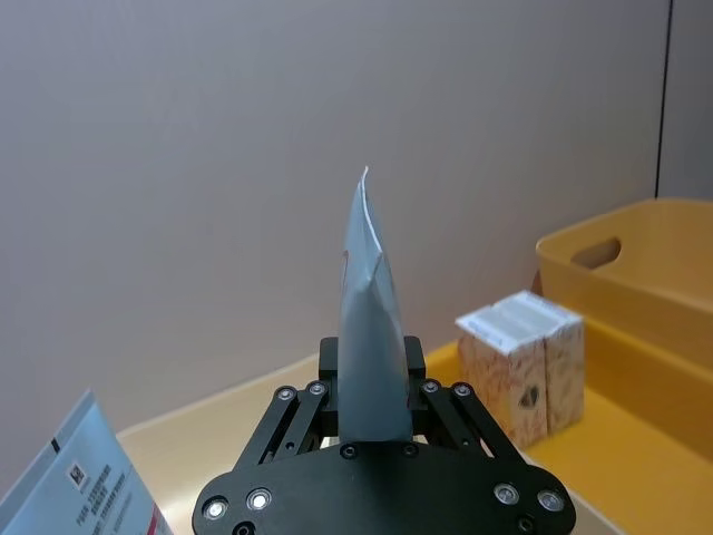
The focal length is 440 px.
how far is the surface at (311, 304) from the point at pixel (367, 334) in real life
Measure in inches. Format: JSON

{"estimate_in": 9.4}

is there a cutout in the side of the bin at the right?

Yes, there's an oval cutout near its rim.

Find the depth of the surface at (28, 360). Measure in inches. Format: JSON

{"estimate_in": 12.0}

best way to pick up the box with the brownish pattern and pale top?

Grip it across two opposite upright sides with light force so the carton doesn't crush.

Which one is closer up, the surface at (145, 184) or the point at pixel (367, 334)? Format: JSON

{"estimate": "point at pixel (367, 334)"}

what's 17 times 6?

102

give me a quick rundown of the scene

A black two-finger gripper is holding a thin pale blue-grey packet upright in front of a plain grey wall. A similar light blue packet with printed text is at the lower left. To the right are a patterned box and yellow-orange bins.

